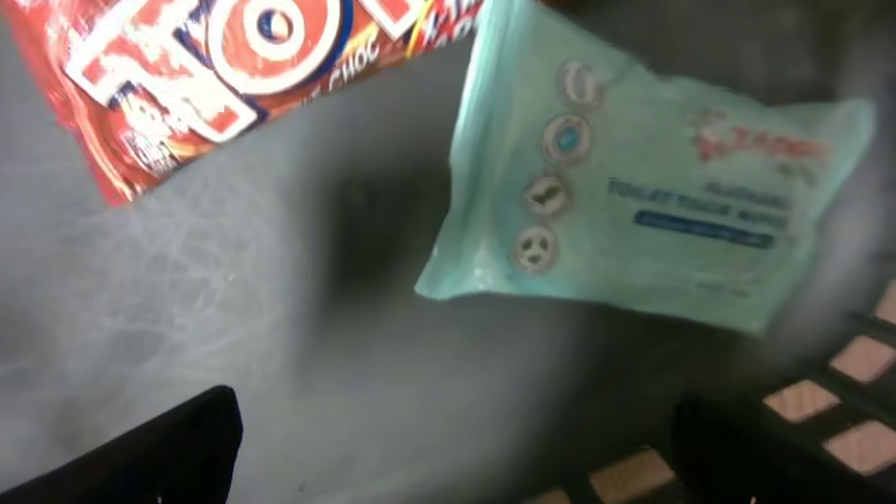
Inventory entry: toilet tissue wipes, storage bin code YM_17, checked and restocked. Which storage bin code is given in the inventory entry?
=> The storage bin code is YM_17.
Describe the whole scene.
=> A red, shiny wrapper with big white letters is partly visible at the top left, and a pale green pack of wipes lies to its right on a scuffed grey surface. Two dark gripper fingers reach in from the bottom corners. A dark grid with light openings runs along the lower right, and parts of the view are blurry.
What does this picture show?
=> It shows a pale green pack of toilet tissue wipes and part of a red snack wrapper on a grey surface, with dark gripper fingers at the bottom edge.
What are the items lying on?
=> A scuffed grey surface.
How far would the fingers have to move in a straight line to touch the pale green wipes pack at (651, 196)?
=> 8.2 cm.
